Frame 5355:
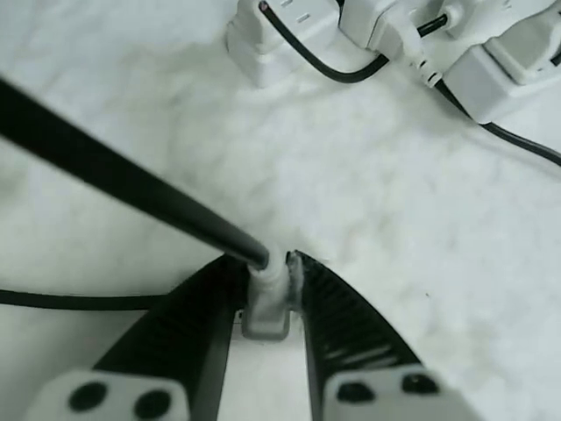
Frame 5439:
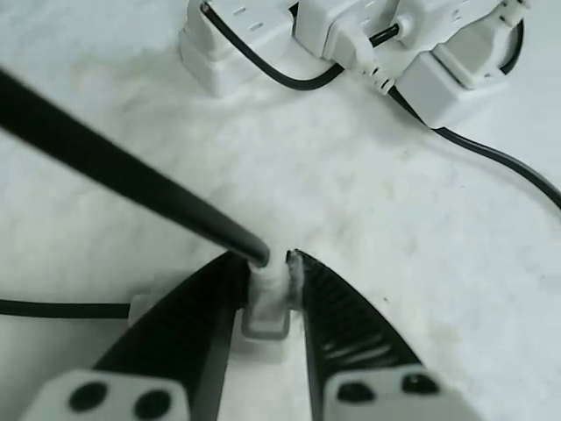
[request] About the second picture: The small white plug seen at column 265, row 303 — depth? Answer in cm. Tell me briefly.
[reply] Its depth is about 12 centimeters.
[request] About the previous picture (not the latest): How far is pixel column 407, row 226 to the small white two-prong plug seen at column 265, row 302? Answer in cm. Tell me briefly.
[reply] About 8 centimeters apart.
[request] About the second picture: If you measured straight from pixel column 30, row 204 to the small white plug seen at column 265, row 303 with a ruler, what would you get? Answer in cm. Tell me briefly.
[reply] Around 11 centimeters, point to point.
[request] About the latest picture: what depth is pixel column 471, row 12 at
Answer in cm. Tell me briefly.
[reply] Depth: 21 centimeters.
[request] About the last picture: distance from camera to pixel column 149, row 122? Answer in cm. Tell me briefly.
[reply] About 18 centimeters from the camera.
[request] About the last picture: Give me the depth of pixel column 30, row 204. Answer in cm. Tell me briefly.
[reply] I'd say 16 centimeters.
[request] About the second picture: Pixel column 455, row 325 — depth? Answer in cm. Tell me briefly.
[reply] The depth is 16 centimeters.
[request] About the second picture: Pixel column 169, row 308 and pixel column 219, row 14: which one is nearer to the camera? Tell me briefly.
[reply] That's pixel column 169, row 308.
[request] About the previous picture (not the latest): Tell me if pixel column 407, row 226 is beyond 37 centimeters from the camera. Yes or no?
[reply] no
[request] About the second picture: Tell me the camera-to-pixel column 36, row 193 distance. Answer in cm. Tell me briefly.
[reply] Close to 16 centimeters.
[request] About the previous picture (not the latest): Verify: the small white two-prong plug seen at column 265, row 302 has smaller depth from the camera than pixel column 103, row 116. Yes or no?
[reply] yes
